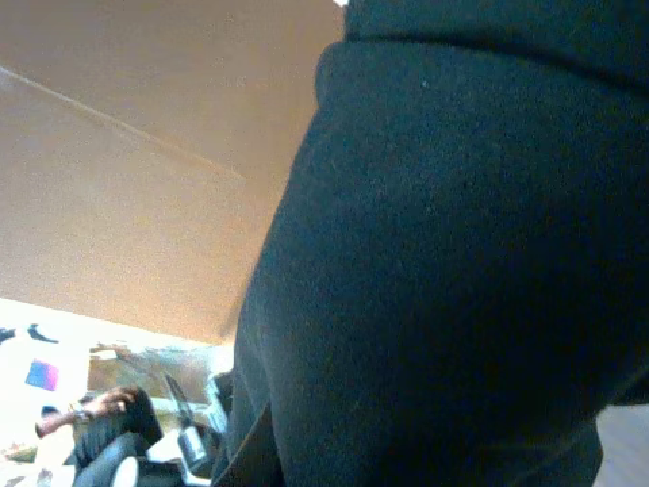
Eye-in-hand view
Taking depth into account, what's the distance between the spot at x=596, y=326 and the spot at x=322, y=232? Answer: 1.7 inches
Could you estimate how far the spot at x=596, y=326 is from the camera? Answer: 2.4 inches
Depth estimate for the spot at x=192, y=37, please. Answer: 25.8 inches
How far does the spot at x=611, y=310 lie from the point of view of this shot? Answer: 2.4 inches
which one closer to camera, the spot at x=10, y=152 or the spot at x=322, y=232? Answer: the spot at x=322, y=232
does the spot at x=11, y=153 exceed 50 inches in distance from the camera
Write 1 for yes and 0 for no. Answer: 0
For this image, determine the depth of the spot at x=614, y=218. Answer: 2.3 inches
